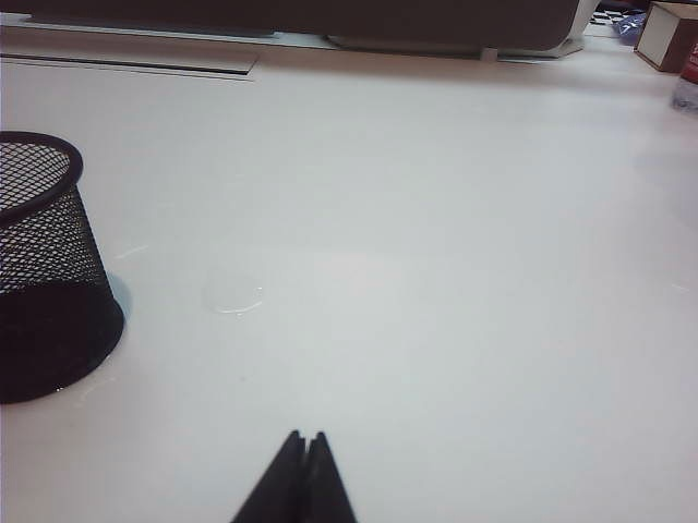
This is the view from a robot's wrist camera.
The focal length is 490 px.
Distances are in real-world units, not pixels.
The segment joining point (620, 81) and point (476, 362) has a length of 590 mm.
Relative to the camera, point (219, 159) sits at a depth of 437 mm.
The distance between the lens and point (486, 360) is 272 mm.
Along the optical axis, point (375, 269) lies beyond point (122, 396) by 88 mm.
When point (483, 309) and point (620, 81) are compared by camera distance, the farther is point (620, 81).
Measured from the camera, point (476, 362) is 271 mm away.
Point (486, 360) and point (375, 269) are 95 mm apart.
